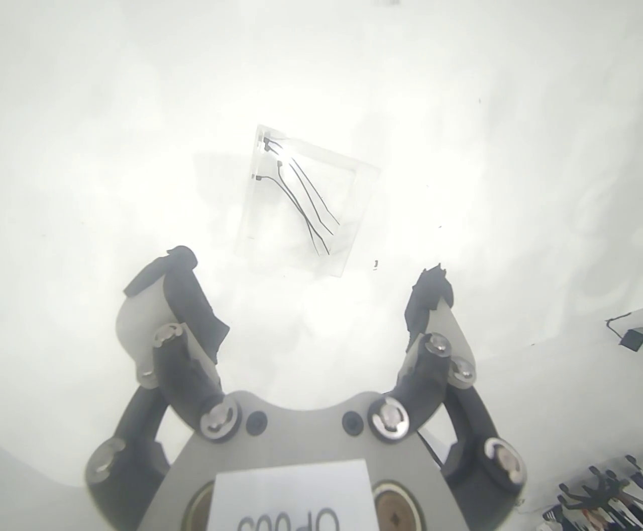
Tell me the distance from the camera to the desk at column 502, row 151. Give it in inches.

roughly 8.6 inches

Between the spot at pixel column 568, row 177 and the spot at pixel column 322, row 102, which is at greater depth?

the spot at pixel column 568, row 177

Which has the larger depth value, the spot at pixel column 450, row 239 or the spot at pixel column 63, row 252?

the spot at pixel column 450, row 239

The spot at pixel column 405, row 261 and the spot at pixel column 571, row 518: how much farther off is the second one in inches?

roughly 90.3 inches

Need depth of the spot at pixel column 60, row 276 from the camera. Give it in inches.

roughly 8.0 inches

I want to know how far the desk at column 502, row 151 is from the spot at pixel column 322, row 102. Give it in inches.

roughly 7.2 inches

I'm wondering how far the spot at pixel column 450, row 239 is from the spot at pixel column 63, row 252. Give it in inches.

roughly 14.8 inches

